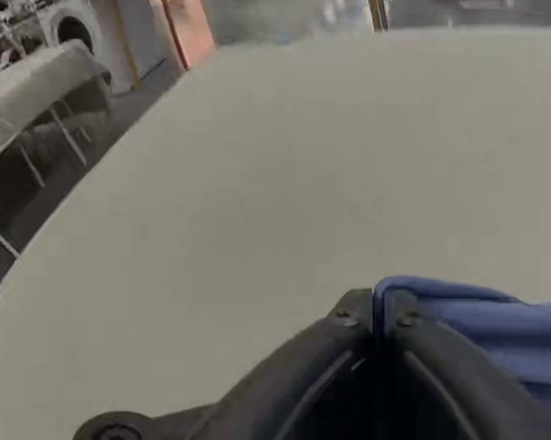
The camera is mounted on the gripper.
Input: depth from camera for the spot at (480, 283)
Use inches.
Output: about 14.1 inches
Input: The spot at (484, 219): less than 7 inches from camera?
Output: no
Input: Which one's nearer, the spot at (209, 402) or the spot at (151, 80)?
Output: the spot at (209, 402)
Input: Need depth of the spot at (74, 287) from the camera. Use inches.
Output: about 21.8 inches
